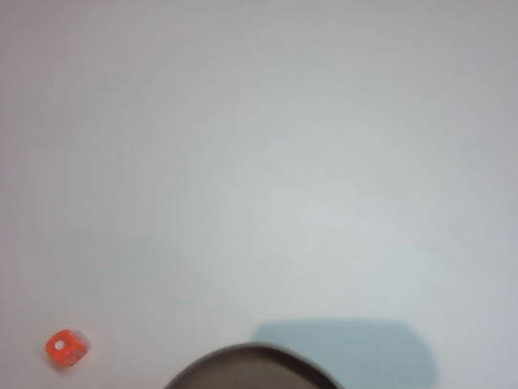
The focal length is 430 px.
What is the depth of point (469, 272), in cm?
21.2
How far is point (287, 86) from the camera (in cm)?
26.3
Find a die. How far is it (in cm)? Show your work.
Pixel: (66, 350)
Endpoints: (53, 335), (78, 361)
Size in pixels = √((78 − 53)² + (361 − 335)²) = 36 px
True size ≈ 1.6 cm
Distance = focal length × true size / size in pixels = 430 × 1.6 / 36 = 19.1 cm
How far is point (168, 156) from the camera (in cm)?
24.3
